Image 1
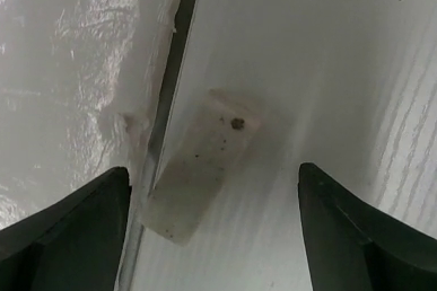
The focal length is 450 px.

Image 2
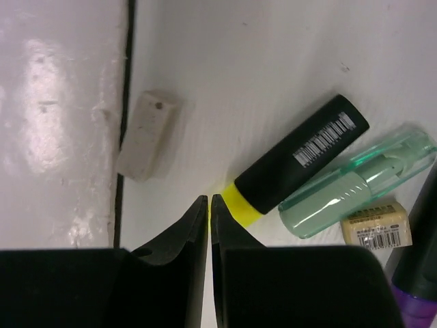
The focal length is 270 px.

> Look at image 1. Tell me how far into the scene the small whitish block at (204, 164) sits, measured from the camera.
Maybe 14.9 cm.
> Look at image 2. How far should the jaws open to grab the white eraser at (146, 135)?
About 2.5 cm across.
